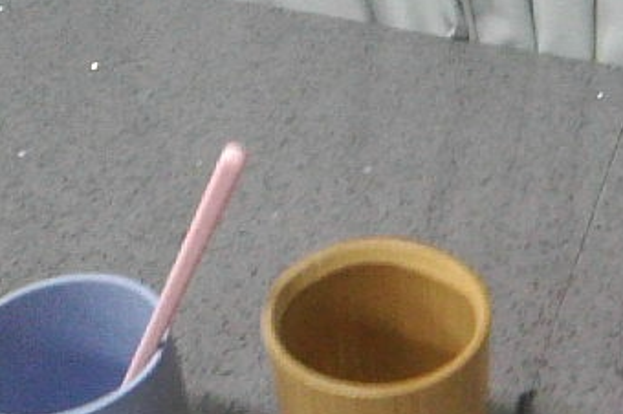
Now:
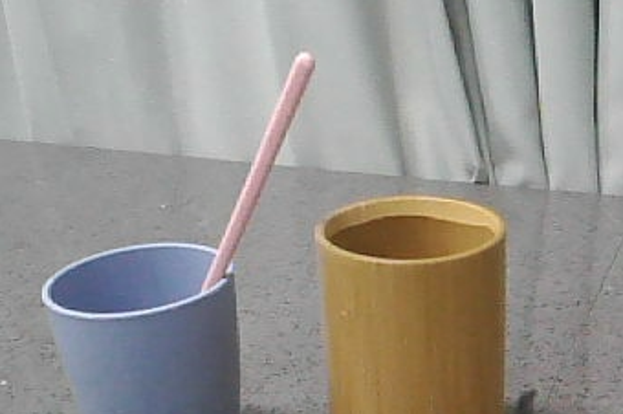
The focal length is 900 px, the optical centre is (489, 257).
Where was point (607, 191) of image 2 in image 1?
[603, 58]
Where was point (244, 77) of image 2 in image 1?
out of view
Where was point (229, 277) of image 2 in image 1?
[167, 343]
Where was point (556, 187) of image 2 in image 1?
[545, 51]
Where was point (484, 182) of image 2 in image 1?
[464, 38]
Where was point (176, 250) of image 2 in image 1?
[107, 276]
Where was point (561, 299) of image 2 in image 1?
[549, 234]
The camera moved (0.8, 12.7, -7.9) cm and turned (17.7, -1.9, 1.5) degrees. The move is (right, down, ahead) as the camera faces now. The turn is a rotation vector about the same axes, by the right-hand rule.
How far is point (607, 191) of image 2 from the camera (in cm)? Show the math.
Match in image 1: (603, 58)
Lens distortion: small
Without the rotation = (603, 58) rotated by (-17.7, 1.9, -1.5) degrees = (630, 336)
Disparity in y = 336 − 191 = 145 px
Pixels from centre = 336 − 257 = 79 px
Depth = (focal length × move down − pixels from centre × move ahead) / disparity = (900 × 12.7 − 79 × (-7.9)) / 145 = (11430 − (-624.1)) / 145 = 12054.1 / 145 = 83.1 cm
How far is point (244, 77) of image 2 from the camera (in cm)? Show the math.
Match in image 1: out of view, so can't triangulate
Estimated depth ≈ 90.0 cm
